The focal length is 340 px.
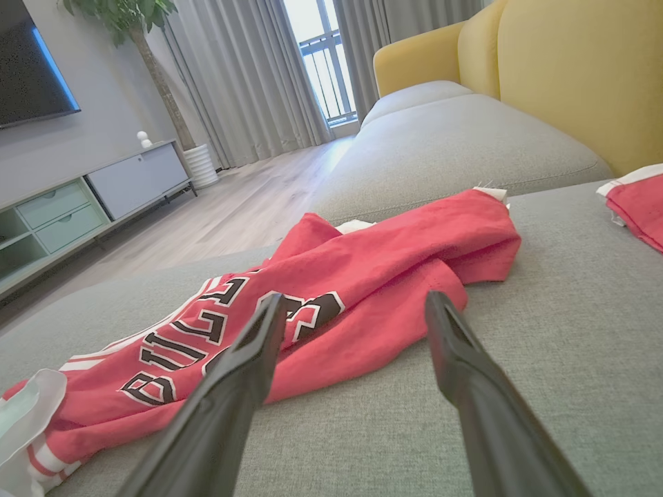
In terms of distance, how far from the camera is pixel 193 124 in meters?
3.662

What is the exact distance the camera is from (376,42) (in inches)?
129.38

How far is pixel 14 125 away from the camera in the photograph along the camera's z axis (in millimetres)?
2067

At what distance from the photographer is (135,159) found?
255.5 centimetres

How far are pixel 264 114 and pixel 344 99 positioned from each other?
0.886 m

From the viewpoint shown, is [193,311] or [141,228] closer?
[193,311]

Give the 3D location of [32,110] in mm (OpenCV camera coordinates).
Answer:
(-1840, -847, 2177)

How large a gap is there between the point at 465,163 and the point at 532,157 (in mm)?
106

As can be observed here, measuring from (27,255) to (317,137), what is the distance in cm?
274.4

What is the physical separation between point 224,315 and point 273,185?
2464 mm

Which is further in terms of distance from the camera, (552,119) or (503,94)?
(503,94)

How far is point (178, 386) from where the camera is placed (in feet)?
0.731

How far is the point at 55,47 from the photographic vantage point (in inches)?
98.26

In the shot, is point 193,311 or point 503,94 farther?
point 503,94

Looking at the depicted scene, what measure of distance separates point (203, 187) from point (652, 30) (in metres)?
3.452

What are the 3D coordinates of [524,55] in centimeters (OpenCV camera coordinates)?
(56.3, -56.4, 98.8)

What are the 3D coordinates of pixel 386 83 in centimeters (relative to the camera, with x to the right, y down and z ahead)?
(41.1, -122.8, 259.8)

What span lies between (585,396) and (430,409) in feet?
0.252

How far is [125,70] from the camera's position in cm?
306.9

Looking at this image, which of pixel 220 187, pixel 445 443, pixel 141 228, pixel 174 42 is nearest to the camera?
pixel 445 443

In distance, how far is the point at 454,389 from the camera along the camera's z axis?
0.077m

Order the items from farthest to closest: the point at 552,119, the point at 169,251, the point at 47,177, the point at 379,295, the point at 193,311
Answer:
the point at 47,177, the point at 169,251, the point at 552,119, the point at 193,311, the point at 379,295

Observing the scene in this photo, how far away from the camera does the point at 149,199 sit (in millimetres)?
2607
